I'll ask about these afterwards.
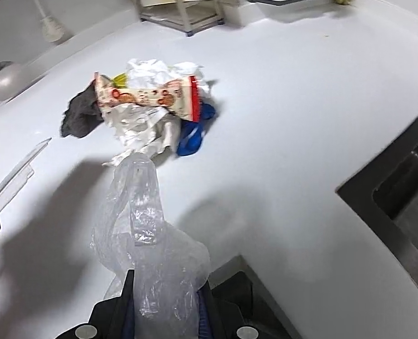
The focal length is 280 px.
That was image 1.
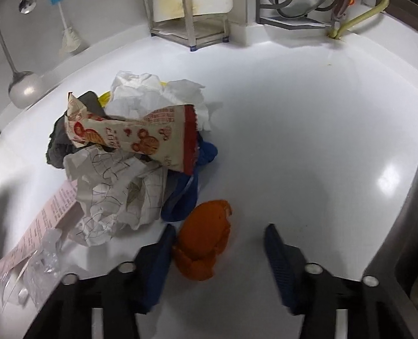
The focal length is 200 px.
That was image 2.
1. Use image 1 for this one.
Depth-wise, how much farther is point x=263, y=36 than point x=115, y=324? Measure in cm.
Approx. 34.8cm
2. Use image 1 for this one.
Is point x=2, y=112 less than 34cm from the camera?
No
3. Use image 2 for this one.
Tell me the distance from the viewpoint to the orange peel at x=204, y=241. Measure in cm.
Approx. 10.5cm
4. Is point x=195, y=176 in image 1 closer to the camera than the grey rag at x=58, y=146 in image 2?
No
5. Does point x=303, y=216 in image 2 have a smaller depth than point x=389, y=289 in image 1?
Yes
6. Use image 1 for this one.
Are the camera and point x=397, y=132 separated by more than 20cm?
Yes
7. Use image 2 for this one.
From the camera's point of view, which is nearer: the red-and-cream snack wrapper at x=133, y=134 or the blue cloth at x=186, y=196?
The red-and-cream snack wrapper
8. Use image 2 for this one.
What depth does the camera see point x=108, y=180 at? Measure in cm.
Approx. 10.8cm
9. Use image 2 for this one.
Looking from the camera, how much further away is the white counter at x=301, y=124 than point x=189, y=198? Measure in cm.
Approx. 4.3cm
